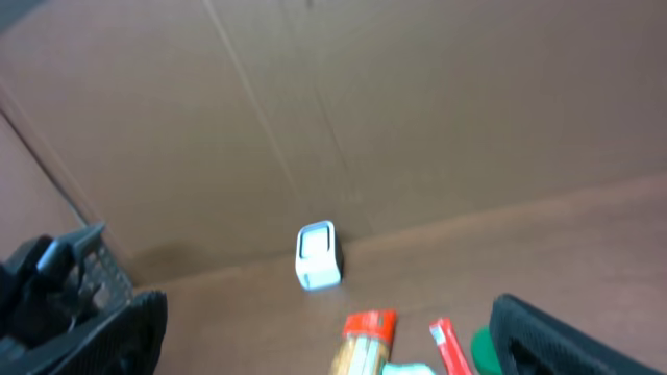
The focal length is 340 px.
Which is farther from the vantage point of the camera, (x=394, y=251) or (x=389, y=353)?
(x=394, y=251)

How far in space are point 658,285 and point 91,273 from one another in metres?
0.96

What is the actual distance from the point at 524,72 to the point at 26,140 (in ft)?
4.08

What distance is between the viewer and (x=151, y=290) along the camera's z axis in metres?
1.04

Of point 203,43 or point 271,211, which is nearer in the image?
point 203,43

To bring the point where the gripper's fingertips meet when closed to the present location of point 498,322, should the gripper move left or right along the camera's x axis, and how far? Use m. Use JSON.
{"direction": "right", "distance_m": 0.046}

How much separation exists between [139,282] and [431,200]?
977 millimetres

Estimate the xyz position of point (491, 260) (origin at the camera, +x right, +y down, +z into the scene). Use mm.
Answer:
(285, 133, 597)

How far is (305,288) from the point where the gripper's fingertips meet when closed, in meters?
0.66

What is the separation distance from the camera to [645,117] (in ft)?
1.94

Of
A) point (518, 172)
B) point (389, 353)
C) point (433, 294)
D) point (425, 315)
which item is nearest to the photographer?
point (389, 353)

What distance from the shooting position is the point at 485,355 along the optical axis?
1.187 ft

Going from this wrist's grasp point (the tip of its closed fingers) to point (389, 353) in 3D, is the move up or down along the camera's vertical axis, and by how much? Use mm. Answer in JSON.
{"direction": "down", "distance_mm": 215}

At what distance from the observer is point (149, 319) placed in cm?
8.7

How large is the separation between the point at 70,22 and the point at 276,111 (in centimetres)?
50.5

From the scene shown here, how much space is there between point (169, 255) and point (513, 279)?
36.20 inches

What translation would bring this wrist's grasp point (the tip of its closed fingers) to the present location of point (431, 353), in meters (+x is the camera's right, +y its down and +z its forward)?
(0.146, 0.206, 0.387)

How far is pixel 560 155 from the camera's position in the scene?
65.2 centimetres

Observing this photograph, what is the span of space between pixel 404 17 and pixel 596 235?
495 millimetres

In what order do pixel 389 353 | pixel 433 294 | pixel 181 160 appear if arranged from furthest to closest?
pixel 181 160
pixel 433 294
pixel 389 353

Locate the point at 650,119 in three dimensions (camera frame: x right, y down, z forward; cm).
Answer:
(56.6, -11.8, 59.2)

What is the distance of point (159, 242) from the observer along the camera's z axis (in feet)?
3.29

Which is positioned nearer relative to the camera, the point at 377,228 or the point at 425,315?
the point at 425,315

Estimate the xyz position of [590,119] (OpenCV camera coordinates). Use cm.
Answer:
(47.6, -12.2, 61.2)

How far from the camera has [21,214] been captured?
0.94m

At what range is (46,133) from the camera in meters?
0.91

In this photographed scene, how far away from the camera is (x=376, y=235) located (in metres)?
0.81
